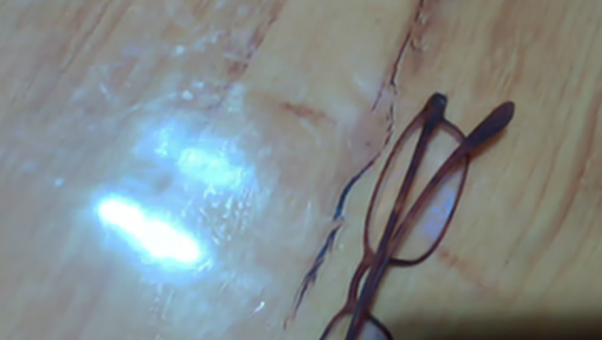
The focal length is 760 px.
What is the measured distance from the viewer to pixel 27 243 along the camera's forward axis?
25.5cm

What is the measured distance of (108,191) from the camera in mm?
259

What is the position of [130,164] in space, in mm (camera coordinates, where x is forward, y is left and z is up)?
(260, 59, 2)

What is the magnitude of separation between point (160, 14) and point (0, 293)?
0.112 metres

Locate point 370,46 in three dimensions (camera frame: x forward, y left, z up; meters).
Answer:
(0.268, -0.024, 0.043)

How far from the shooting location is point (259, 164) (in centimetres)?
26.2

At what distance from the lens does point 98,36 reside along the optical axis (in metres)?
0.266

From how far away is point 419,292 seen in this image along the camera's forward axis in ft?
0.846

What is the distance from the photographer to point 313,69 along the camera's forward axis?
266 mm

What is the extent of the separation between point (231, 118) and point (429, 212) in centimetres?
7.5

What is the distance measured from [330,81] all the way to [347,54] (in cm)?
1.1

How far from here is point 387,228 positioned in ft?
0.852

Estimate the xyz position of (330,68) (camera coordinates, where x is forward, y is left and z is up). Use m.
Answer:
(0.267, -0.010, 0.035)

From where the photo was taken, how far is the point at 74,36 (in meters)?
0.265

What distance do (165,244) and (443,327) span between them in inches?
3.84

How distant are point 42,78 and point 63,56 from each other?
0.41 inches

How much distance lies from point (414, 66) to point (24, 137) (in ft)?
0.451

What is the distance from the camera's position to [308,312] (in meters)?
0.256
